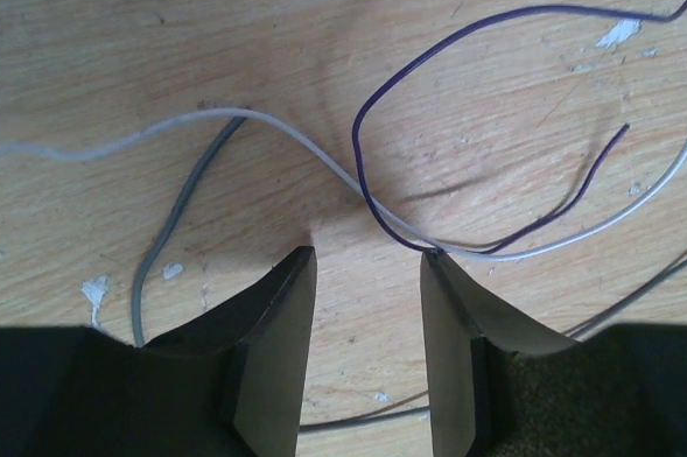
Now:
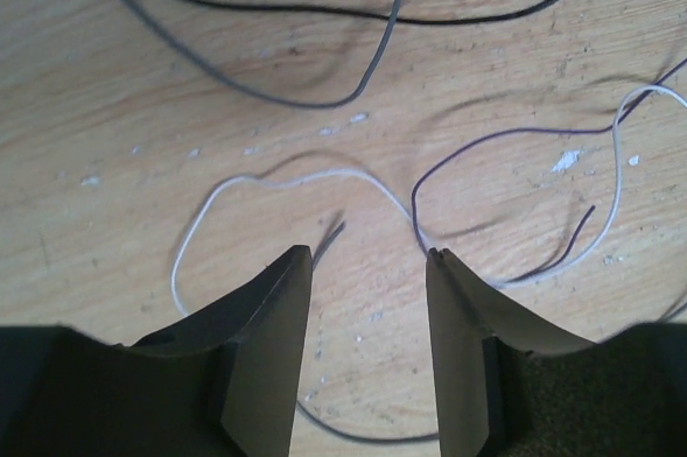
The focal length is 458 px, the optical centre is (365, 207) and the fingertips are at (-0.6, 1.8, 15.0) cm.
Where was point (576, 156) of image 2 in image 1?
[639, 25]
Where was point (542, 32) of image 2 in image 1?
out of view
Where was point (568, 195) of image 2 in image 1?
[610, 88]
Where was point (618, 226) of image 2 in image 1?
[660, 142]
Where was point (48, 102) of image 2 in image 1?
out of view
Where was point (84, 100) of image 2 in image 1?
out of view
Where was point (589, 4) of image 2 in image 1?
out of view
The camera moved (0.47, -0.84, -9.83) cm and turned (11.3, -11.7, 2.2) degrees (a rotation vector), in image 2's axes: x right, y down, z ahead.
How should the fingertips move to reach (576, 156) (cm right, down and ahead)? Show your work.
Match in image 1: (639, 25)
Lens distortion: small
Without the rotation = (639, 25) rotated by (-11.3, 11.7, -2.2) degrees = (755, 91)
Shift in x = 755 - 576 = 179 px
Pixels from centre = 755 - 365 = 390 px
Depth = (focal length × move right - pixels from centre × move ahead) / shift = (458 × 0.47 - 390 × (-9.83)) / 179 = (215.26 - (-3833.7)) / 179 = 4048.96 / 179 = 22.6 cm
Right of the camera = (x - centre x) × depth / focal length = (576 - 365) × 22.6 / 458 = 10.4 cm
Down from the camera = (y - centre y) × depth / focal length = (156 - 207) × 22.6 / 458 = -2.5 cm
From the fingertips = (right, down, depth) - fingertips = (10.4, -2.5, 22.6) - (-0.6, 1.8, 15.0) = (11.0, -4.3, 7.6) cm
Would closing now pinch that exact spot? no
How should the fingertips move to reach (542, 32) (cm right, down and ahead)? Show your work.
Match in image 1: out of view, so can't triangulate
Depth ≈ 20.8 cm
Right of the camera = (x - centre x) × depth / focal length = (542 - 365) × 20.8 / 458 = 8.0 cm
Down from the camera = (y - centre y) × depth / focal length = (32 - 207) × 20.8 / 458 = -7.9 cm
From the fingertips = (right, down, depth) - fingertips = (8.0, -7.9, 20.8) - (-0.6, 1.8, 15.0) = (8.6, -9.7, 5.8) cm
Would closing now pinch that exact spot? no
